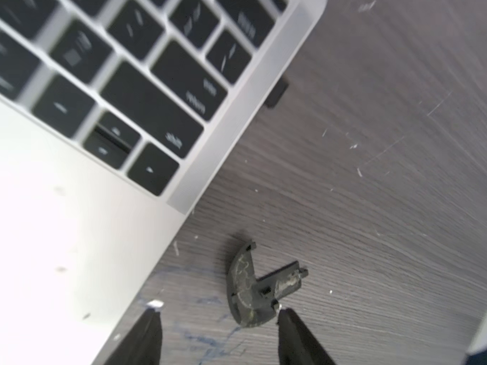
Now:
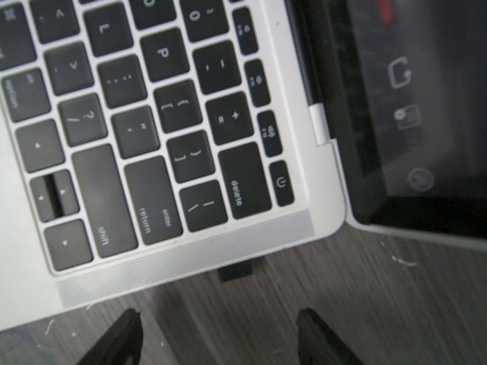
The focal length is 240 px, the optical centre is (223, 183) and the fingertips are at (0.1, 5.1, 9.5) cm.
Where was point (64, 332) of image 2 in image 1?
[188, 241]
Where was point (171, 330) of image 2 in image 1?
[257, 177]
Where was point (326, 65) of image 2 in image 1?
out of view
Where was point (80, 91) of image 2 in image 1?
[53, 21]
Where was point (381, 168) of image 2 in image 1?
out of view
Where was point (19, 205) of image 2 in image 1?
[91, 170]
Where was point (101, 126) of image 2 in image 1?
[103, 46]
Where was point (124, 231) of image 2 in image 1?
[186, 124]
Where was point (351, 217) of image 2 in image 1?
out of view
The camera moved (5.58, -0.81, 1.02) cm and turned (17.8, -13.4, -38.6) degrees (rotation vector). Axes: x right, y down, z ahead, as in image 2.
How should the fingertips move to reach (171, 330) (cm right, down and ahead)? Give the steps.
Same point in image 1: (257, 177)
Lens distortion: small
Corrected for the turn = (257, 177) rotated by (-17.8, 13.4, 38.6) degrees = (286, 296)
Shift in x = 286 - 171 = 115 px
Pixels from centre = 286 - 223 = 63 px
Depth = (focal length * move right - pixels from centre * move ahead) / shift = (240 * 5.58 - 63 * 1.02) / 115 = (1339.2 - 64.26) / 115 = 1274.94 / 115 = 11.1 cm
Right of the camera ~ -2.4 cm
Down from the camera ~ 6.4 cm
Offset = (right, down, depth) - fingertips = (-2.4, 6.4, 11.1) - (0.1, 5.1, 9.5) = (-2.5, 1.3, 1.6) cm
Between the fingers? no
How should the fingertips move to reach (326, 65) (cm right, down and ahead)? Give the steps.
Same point in image 1: out of view, so can't triangulate
Depth ~ 8.6 cm
Right of the camera ~ 3.7 cm
Down from the camera ~ -4.0 cm
Offset = (right, down, depth) - fingertips = (3.7, -4.0, 8.6) - (0.1, 5.1, 9.5) = (3.6, -9.1, -0.9) cm
Between the fingers? no
